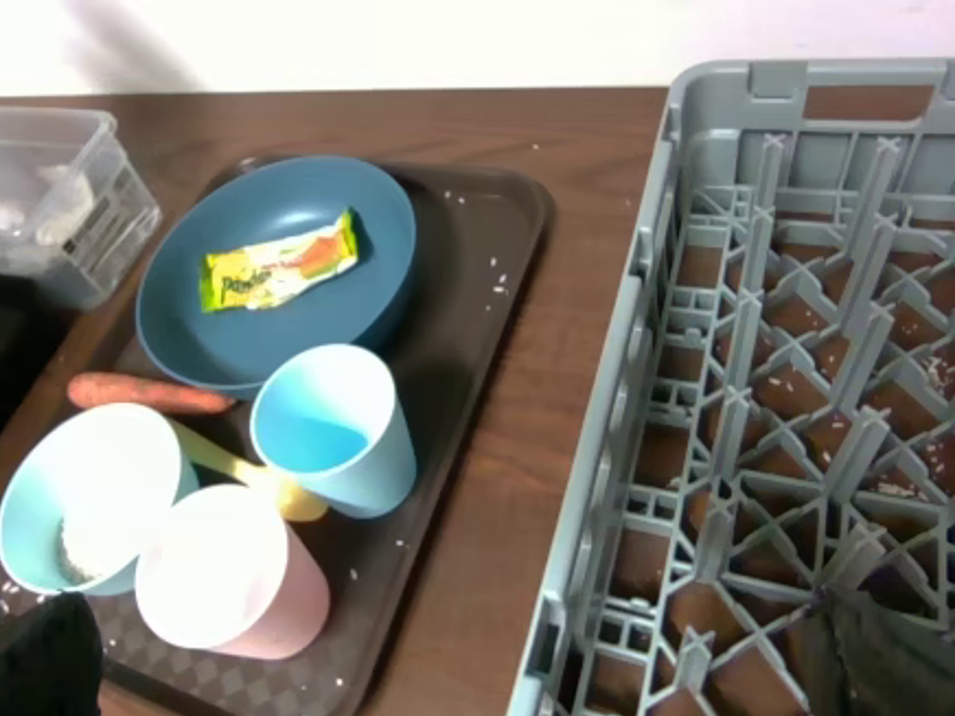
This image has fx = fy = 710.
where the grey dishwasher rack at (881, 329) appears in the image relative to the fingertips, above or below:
above
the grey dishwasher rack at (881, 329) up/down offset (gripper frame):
down 3.4 cm
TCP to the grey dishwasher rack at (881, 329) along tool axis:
22.5 cm
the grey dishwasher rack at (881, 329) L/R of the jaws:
right
